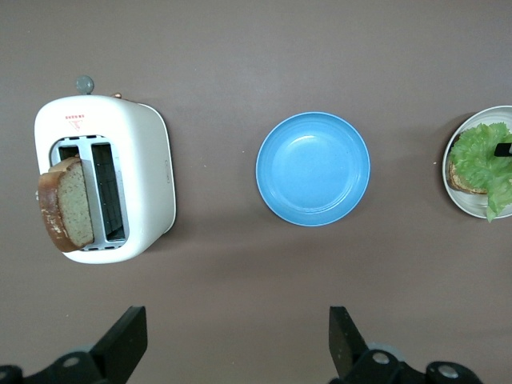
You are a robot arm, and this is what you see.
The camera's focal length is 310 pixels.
The toaster at column 118, row 136 is out of line with the gripper, and to fix that it must be moved in the image to the right.
The vertical direction in the picture that takes the bread at column 62, row 194 to the toaster at column 118, row 136 is up.
Pushing the plate at column 314, row 158 to the bread at column 62, row 194 moves it, in depth from the camera, closer
In the photo, the plate at column 314, row 158 appears, relative to the bread at column 62, row 194, more to the right.
best vertical move in the frame to get closer to the plate at column 314, row 158: up
